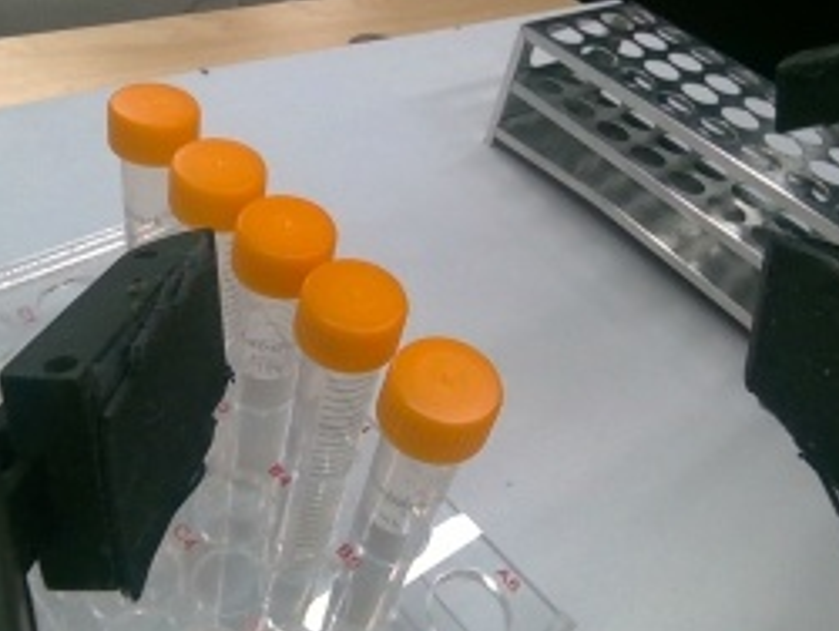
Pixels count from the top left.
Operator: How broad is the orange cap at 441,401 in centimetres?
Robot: 2.0 centimeters
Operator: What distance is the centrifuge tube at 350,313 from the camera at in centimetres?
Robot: 13.4 centimeters
